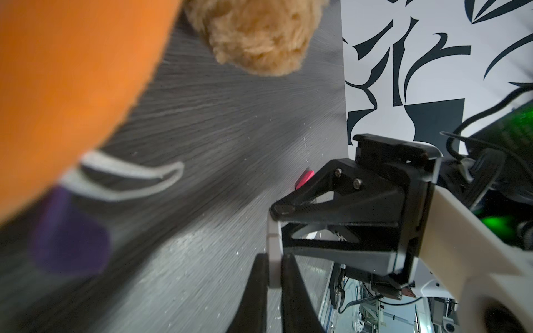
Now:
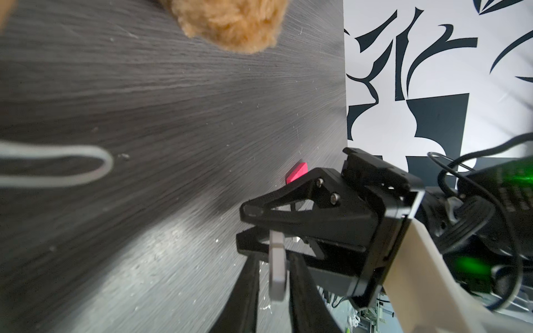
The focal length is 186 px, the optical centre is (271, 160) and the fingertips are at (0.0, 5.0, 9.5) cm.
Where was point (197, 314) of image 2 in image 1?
[220, 327]
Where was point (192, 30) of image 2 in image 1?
[225, 57]
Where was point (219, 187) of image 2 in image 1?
[238, 200]
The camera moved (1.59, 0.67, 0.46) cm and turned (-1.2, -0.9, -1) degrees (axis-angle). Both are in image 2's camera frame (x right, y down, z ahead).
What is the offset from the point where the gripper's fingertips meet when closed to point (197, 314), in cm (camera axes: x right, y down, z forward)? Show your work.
Same point in image 1: (220, 327)
Lens distortion: small
Corrected for the turn = (220, 327) rotated by (1.2, 0.9, 1) degrees = (221, 319)
Parallax in x = 221 − 197 = 24 px
Pixels from centre = 221 − 271 = -50 px
Depth = (focal length × move right − pixels from centre × move ahead) ÷ parallax = (186 × 1.59 − (-50) × 0.46) ÷ 24 = (295.74 − (-23)) ÷ 24 = 318.74 ÷ 24 = 13.3 cm
Right of the camera ≈ -5.3 cm
Down from the camera ≈ 10.3 cm
From the fingertips = (right, down, depth) − fingertips = (-5.3, 10.3, 13.3) − (0.0, 5.0, 9.5) = (-5.3, 5.3, 3.8) cm
Between the fingers? no
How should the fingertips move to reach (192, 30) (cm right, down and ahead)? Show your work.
Same point in image 1: (225, 57)
Lens distortion: small
Corrected for the turn = (225, 57) rotated by (1.2, 0.9, 1) degrees = (229, 51)
Parallax in x = 229 − 192 = 37 px
Pixels from centre = 229 − 271 = -42 px
Depth = (focal length × move right − pixels from centre × move ahead) ÷ parallax = (186 × 1.59 − (-42) × 0.46) ÷ 37 = (295.74 − (-19.32)) ÷ 37 = 315.06 ÷ 37 = 8.5 cm
Right of the camera ≈ -3.6 cm
Down from the camera ≈ -5.6 cm
From the fingertips = (right, down, depth) − fingertips = (-3.6, -5.6, 8.5) − (0.0, 5.0, 9.5) = (-3.6, -10.6, -1.0) cm
Between the fingers? no
